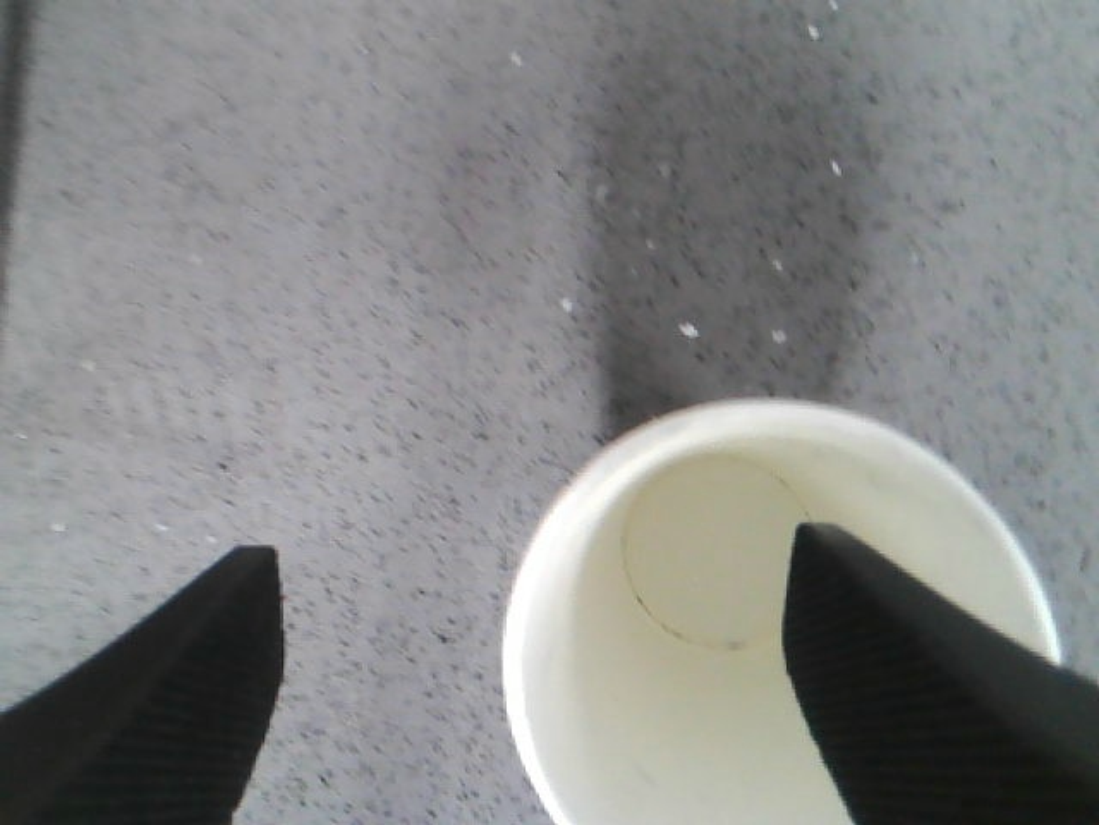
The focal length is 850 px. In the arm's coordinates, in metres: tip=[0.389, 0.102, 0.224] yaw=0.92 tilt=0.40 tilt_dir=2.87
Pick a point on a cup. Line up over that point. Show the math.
Cup: at (658, 533)
Going straight down, the gripper lands at: (551, 554)
Error right in the picture ≈ 0.019 m
Error up in the picture ≈ -0.020 m (as if seen from straight overhead; perspective puts the point's pixel above the landing spot)
Picture right, in the arm's axes = (cos(yaw), sin(yaw)) = (cos(0.92), sin(0.92)) = (0.606, 0.796)
Picture up, in the arm's axes = (-sin(yaw), cos(yaw)) = (-0.796, 0.606)
Move = error right × picture right + error up × picture up = 0.019 × (0.606, 0.796) + (-0.020) × (-0.796, 0.606) = (0.027, 0.003) m
Goal = tip + move = (0.389, 0.102) + (0.027, 0.003) = (0.416, 0.105) m
Length of the move = √(0.027² + 0.003²) = 0.027 m
Already lined up (within 0.02 m)? 0.027 ≥ 0.02, so no
